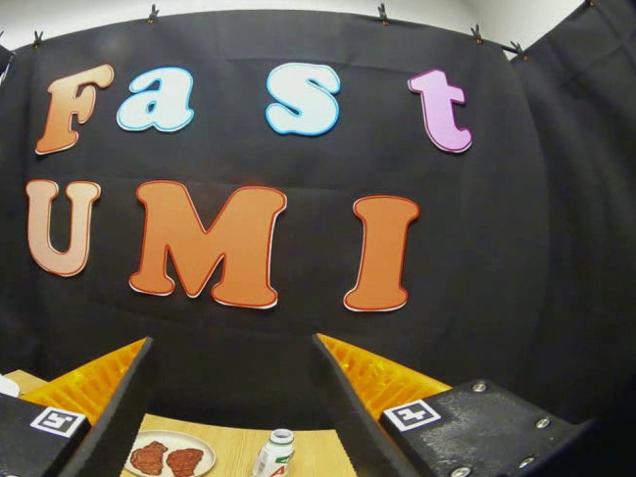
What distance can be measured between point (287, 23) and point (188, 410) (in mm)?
1265

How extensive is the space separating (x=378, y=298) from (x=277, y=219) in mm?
310

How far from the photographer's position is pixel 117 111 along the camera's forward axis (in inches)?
25.21

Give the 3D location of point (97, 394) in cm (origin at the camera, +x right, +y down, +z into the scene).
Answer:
(-7.2, 6.9, 8.0)

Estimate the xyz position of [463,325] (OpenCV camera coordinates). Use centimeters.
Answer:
(39.3, 26.0, 73.0)

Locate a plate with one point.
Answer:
[171, 459]

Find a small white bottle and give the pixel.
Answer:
(272, 459)

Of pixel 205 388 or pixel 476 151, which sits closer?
pixel 205 388

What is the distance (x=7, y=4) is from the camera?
0.533m

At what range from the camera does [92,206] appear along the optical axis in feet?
2.060

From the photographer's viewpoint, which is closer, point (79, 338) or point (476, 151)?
point (79, 338)

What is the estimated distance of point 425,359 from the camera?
719 millimetres

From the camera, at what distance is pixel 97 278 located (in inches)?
24.73

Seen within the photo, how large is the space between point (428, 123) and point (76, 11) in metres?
1.516

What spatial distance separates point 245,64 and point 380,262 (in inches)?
26.21

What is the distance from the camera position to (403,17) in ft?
3.267

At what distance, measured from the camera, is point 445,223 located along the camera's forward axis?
736 mm

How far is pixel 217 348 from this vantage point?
0.667 m
